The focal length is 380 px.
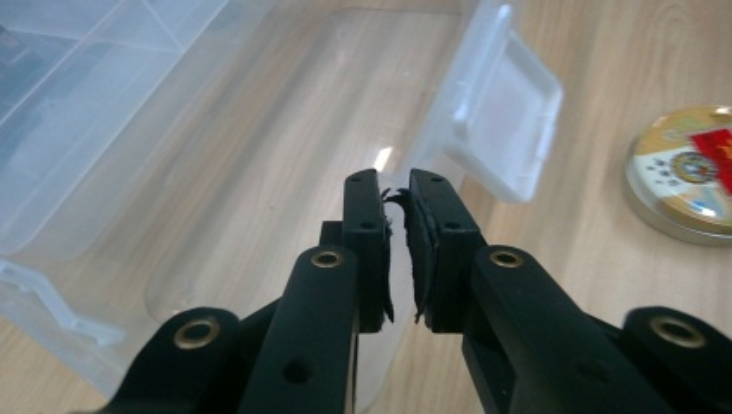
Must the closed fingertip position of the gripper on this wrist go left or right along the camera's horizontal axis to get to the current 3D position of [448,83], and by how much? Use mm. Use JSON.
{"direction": "right", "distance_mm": 21}

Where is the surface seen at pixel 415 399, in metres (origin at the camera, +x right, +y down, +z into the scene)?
(0.024, 0.095, 0.184)

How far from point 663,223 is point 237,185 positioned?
0.261 metres

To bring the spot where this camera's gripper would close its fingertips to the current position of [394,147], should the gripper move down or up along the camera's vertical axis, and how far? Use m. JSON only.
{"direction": "up", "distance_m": 0.043}

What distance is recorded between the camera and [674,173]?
0.594ft

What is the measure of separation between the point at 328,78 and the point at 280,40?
8.2 centimetres

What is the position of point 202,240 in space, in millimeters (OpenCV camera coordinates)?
(-114, 23, 261)

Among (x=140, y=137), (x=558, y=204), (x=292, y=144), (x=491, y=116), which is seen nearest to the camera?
(x=491, y=116)

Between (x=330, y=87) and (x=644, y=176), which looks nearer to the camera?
(x=644, y=176)

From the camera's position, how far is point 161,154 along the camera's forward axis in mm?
315

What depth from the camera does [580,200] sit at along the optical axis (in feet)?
0.688

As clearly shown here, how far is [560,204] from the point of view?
0.696ft

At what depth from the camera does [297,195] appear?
25.9 centimetres

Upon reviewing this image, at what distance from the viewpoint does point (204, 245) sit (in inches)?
10.20

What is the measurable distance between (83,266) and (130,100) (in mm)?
157

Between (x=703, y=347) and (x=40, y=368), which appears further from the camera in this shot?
(x=40, y=368)

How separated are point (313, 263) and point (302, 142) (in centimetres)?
21.6

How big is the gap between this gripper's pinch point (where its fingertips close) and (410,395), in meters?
0.118

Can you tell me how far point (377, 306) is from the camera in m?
0.086

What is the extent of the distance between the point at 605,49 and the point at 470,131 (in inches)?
7.45

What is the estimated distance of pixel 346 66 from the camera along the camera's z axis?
310mm

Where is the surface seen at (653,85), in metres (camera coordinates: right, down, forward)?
(0.180, -0.076, 0.232)

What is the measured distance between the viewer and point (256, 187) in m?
0.272

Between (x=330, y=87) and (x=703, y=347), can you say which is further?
(x=330, y=87)

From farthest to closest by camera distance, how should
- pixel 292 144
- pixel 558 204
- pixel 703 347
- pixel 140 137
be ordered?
pixel 140 137, pixel 292 144, pixel 558 204, pixel 703 347

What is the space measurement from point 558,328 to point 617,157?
0.659 ft

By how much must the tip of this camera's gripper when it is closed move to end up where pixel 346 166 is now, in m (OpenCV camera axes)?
(-0.024, -0.030, 0.150)
